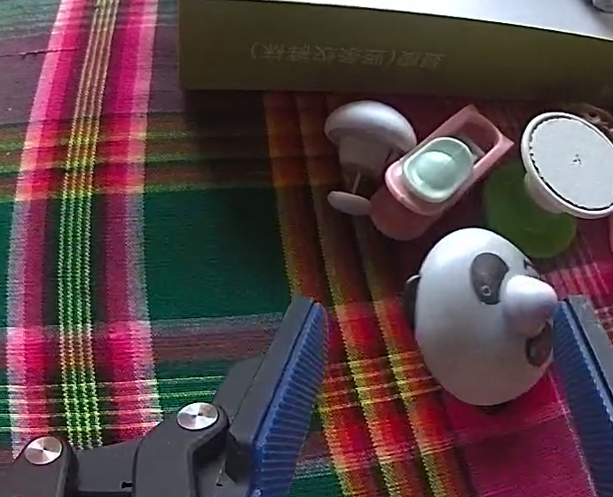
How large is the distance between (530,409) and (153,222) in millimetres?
110

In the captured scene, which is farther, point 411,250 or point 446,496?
point 411,250

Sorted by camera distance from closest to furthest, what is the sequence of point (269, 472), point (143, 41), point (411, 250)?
point (269, 472), point (411, 250), point (143, 41)

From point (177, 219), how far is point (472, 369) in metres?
0.083

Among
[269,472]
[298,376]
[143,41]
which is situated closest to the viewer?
[269,472]

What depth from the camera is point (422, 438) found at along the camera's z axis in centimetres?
12.6

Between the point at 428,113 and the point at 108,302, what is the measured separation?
0.377 ft

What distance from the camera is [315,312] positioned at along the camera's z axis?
11.5cm

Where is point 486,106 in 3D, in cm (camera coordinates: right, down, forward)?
(6.2, -4.9, 17.8)

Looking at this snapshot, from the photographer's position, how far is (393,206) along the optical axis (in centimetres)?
13.8

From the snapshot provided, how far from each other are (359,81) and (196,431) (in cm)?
12.0

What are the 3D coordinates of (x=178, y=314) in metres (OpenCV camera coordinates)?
(-0.032, 0.017, 0.133)

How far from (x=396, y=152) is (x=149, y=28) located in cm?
9.9

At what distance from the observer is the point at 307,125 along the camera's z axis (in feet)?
0.538

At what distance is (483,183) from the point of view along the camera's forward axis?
162 millimetres

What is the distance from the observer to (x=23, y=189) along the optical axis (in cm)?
14.1

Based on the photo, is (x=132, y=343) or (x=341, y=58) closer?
(x=132, y=343)

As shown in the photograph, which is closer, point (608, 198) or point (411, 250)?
point (608, 198)

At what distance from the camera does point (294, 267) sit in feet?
0.469

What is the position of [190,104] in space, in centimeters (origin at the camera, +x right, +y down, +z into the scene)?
(-3.7, -4.3, 16.1)

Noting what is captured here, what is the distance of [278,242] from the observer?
0.477 ft

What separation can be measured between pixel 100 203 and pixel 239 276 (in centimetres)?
4.4

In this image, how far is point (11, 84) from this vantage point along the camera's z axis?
6.11 inches
